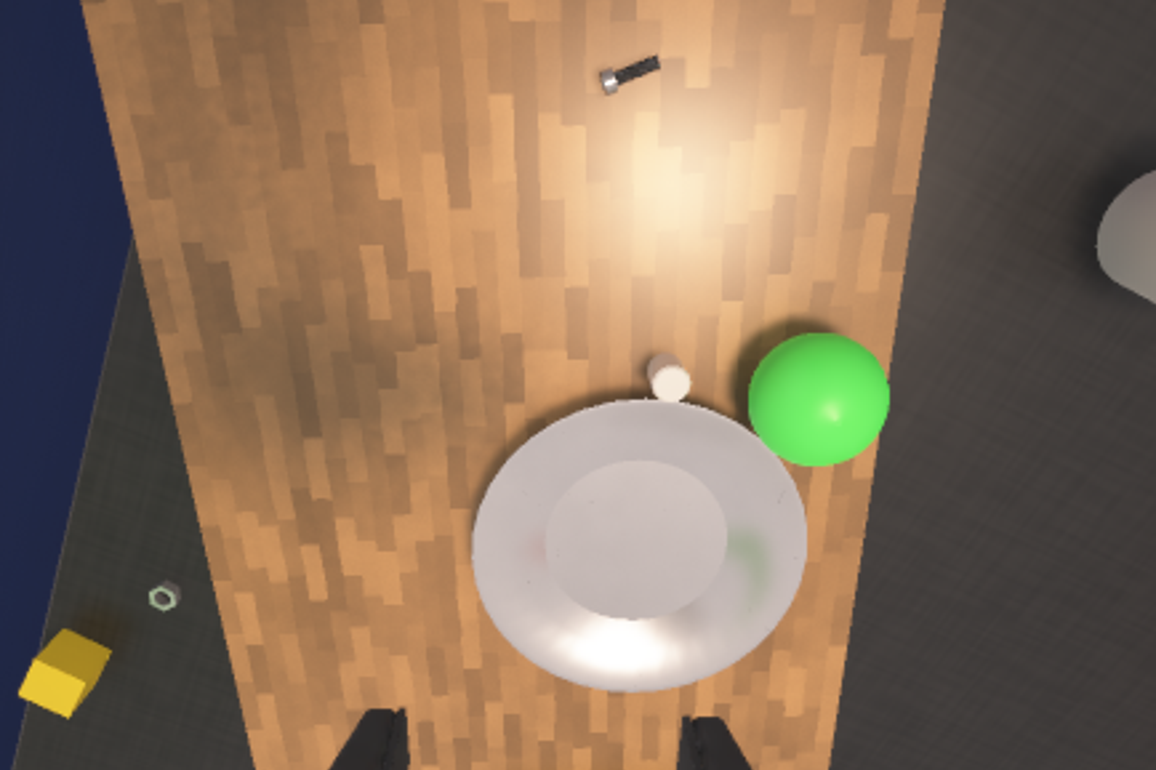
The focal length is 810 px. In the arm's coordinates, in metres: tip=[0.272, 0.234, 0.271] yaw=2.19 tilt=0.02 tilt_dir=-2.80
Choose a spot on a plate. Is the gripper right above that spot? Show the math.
Plate: at (640, 544)
Going straight down, the gripper lands at: (547, 380)
Gap right in the image ~ 0.048 m
Gap up in the image ~ -0.083 m
Image right, in the arm's axes = (cos(yaw), sin(yaw)) = (cos(2.19), sin(2.19)) = (-0.580, 0.814)
Image up, in the arm's axes = (-sin(yaw), cos(yaw)) = (-0.814, -0.580)
Move = gap right * image right + gap up * image up = 0.048 * (-0.580, 0.814) + (-0.083) * (-0.814, -0.580) = (0.040, 0.087) m
Target = tip + move = (0.272, 0.234) + (0.040, 0.087) = (0.312, 0.321) m
Distance to move = sqrt(0.040**2 + 0.087**2) = 0.096 m
Lined up (within 0.02 m)? 0.096 >= 0.02, so no
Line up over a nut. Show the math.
Nut: at (161, 600)
Going straight down, the gripper lands at: (547, 380)
Gap right in the image ~ -0.199 m
Gap up in the image ~ -0.121 m
Image right, in the arm's axes = (cos(yaw), sin(yaw)) = (cos(2.19), sin(2.19)) = (-0.580, 0.814)
Image up, in the arm's axes = (-sin(yaw), cos(yaw)) = (-0.814, -0.580)
Move = gap right * image right + gap up * image up = -0.199 * (-0.580, 0.814) + (-0.121) * (-0.814, -0.580) = (0.214, -0.092) m
Target = tip + move = (0.272, 0.234) + (0.214, -0.092) = (0.486, 0.142) m
Distance to move = sqrt(0.214**2 + (-0.092)**2) = 0.233 m
Lined up already (within 0.02 m)? 0.233 >= 0.02, so no
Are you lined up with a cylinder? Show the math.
Cylinder: at (667, 377)
Going straight down, the gripper lands at: (547, 380)
Gap right in the image ~ 0.052 m
Gap up in the image ~ 0.009 m
Image right, in the arm's axes = (cos(yaw), sin(yaw)) = (cos(2.19), sin(2.19)) = (-0.580, 0.814)
Image up, in the arm's axes = (-sin(yaw), cos(yaw)) = (-0.814, -0.580)
Move = gap right * image right + gap up * image up = 0.052 * (-0.580, 0.814) + 0.009 * (-0.814, -0.580) = (-0.037, 0.037) m
Target = tip + move = (0.272, 0.234) + (-0.037, 0.037) = (0.235, 0.271) m
Distance to move = sqrt((-0.037)**2 + 0.037**2) = 0.052 m
Lined up (within 0.02 m)? 0.052 >= 0.02, so no
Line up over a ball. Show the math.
Ball: at (819, 398)
Going straight down, the gripper lands at: (547, 380)
Gap right in the image ~ 0.107 m
Gap up in the image ~ 0.011 m (measured parallel to the ground, though from here the point appears below the landing spot)
Image right, in the arm's axes = (cos(yaw), sin(yaw)) = (cos(2.19), sin(2.19)) = (-0.580, 0.814)
Image up, in the arm's axes = (-sin(yaw), cos(yaw)) = (-0.814, -0.580)
Move = gap right * image right + gap up * image up = 0.107 * (-0.580, 0.814) + 0.011 * (-0.814, -0.580) = (-0.071, 0.081) m
Target = tip + move = (0.272, 0.234) + (-0.071, 0.081) = (0.201, 0.315) m
Distance to move = sqrt((-0.071)**2 + 0.081**2) = 0.108 m
Lined up already (within 0.02 m)? 0.108 >= 0.02, so no
